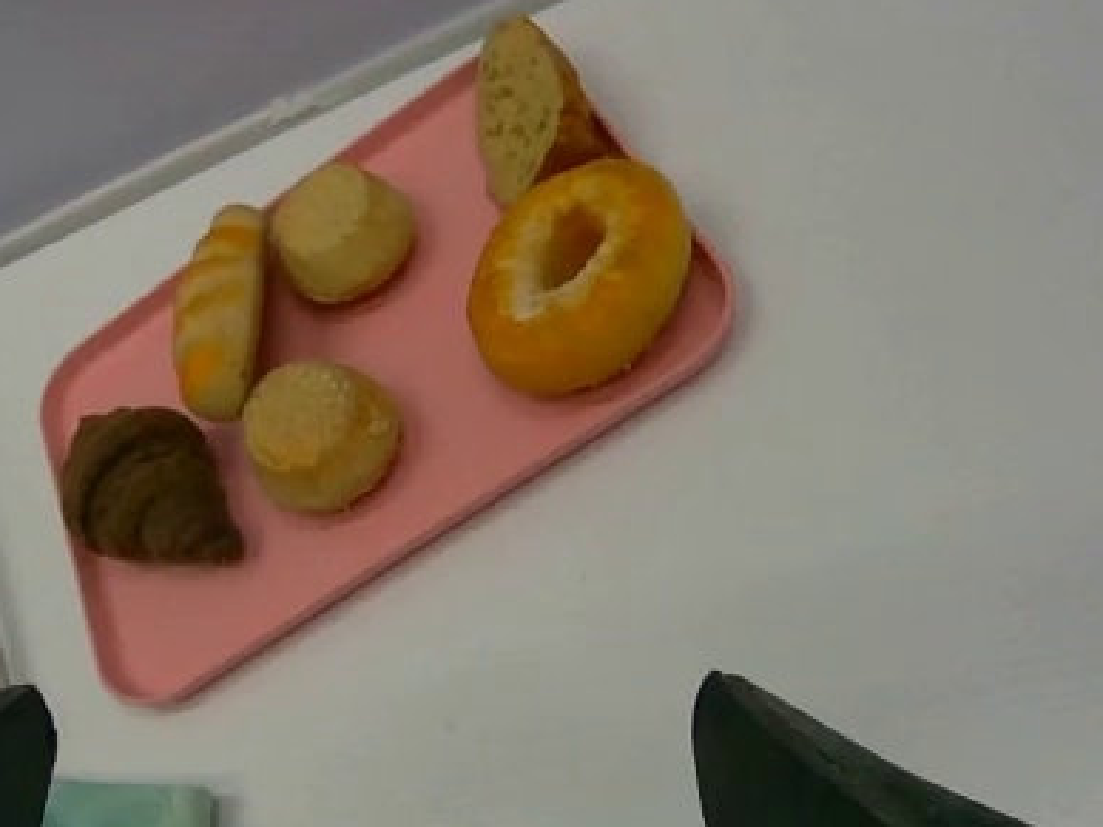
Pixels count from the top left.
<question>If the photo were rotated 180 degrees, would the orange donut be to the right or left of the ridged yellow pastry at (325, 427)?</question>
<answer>Left.</answer>
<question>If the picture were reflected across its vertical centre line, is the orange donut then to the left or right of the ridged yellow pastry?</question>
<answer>Left.</answer>
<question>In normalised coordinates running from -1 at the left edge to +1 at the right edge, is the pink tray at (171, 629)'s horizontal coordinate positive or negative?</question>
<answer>Negative.</answer>
